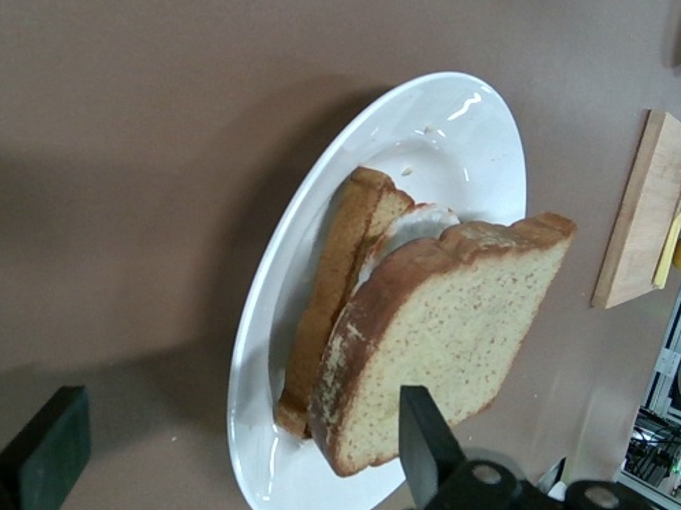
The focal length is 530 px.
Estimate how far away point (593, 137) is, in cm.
47.6
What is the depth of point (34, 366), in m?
0.159
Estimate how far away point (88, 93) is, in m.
0.151
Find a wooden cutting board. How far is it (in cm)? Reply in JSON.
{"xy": [652, 191], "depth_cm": 63.5}
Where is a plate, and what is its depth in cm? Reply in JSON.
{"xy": [440, 132], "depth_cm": 25.2}
